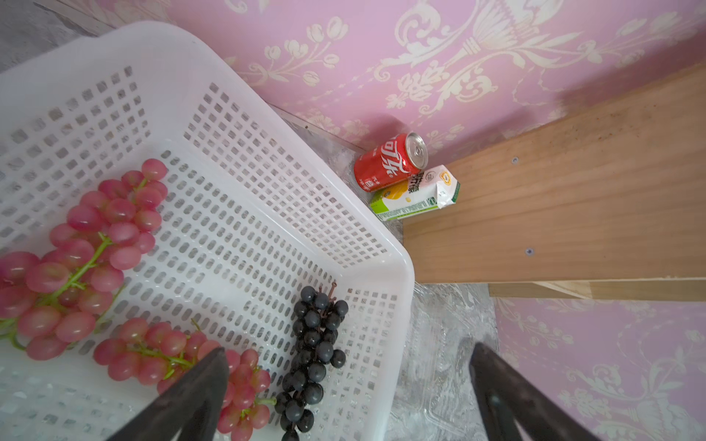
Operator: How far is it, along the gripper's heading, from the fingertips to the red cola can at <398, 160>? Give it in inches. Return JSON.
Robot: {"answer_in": 11.6}
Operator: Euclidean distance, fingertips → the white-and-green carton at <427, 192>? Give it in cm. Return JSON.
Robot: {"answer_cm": 30.7}
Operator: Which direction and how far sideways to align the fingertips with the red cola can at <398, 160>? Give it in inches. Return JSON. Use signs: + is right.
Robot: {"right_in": 2.8}
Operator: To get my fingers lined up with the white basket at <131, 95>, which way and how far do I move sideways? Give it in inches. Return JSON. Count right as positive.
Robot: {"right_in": -6.6}
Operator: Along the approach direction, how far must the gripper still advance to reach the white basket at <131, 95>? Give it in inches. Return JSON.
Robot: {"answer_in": 5.7}
